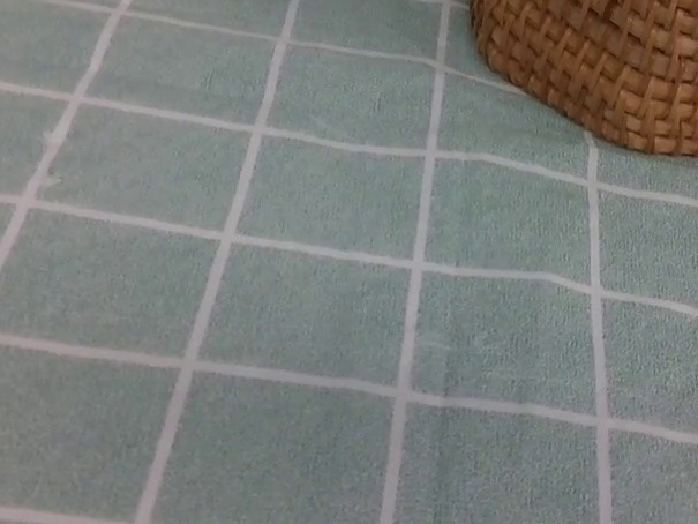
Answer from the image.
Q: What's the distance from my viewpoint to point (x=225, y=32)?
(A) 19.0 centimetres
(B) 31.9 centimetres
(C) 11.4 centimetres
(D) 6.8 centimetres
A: B
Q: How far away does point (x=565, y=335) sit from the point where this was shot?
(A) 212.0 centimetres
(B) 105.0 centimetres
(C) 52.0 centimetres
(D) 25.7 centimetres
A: D
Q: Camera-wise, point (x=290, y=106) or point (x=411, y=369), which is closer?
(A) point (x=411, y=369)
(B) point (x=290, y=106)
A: A
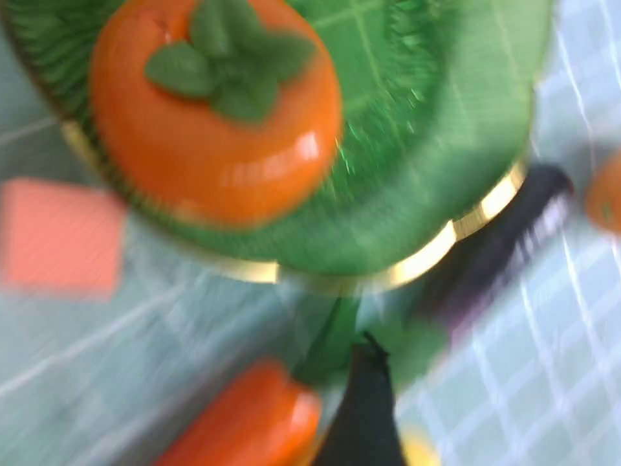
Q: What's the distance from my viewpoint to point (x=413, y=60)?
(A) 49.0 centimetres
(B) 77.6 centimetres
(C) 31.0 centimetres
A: C
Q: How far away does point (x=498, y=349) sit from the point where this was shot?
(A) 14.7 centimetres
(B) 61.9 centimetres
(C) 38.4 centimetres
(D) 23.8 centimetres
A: C
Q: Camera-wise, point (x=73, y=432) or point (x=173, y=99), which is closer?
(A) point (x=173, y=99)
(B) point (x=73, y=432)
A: A
